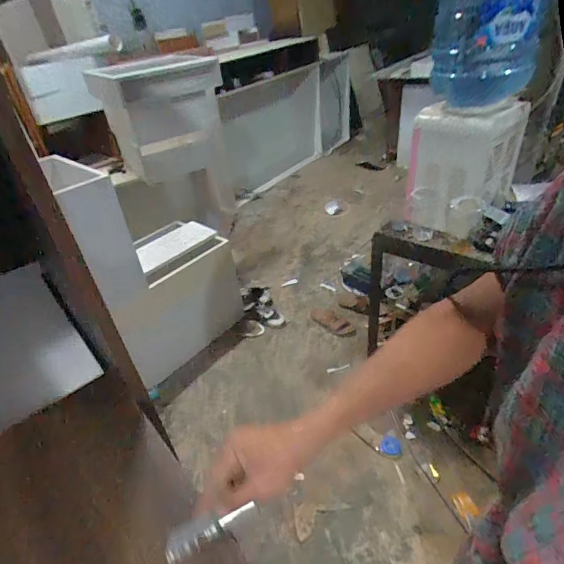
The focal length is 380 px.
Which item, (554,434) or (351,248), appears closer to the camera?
(554,434)

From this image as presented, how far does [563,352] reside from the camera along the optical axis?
27.9cm

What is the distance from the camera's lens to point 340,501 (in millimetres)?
1295

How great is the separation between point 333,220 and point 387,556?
2.195 meters

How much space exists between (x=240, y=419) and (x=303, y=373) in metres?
0.355

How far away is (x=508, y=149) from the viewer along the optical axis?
1.147m

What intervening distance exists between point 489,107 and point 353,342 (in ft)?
3.722

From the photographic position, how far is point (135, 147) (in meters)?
2.002

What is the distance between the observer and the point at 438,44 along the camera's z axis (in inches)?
43.40

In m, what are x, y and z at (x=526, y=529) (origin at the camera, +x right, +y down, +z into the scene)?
(0.223, 0.227, 0.346)

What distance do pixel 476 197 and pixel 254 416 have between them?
113.1 cm

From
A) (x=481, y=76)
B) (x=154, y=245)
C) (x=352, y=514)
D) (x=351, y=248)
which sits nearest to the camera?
(x=481, y=76)

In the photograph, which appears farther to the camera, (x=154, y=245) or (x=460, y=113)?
(x=154, y=245)

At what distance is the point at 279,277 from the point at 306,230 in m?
0.611

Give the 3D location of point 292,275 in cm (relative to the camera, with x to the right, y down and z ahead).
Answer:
(6.3, -4.0, 235.2)

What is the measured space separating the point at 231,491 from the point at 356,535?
3.409ft

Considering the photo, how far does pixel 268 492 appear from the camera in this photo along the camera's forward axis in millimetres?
401

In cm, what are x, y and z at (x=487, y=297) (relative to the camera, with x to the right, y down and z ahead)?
(23.4, 1.7, 43.0)

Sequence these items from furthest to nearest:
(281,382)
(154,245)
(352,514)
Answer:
(154,245)
(281,382)
(352,514)

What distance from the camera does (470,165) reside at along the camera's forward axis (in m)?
1.109

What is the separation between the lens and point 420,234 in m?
1.249

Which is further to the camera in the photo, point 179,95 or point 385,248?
point 179,95

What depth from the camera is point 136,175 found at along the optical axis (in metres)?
2.296
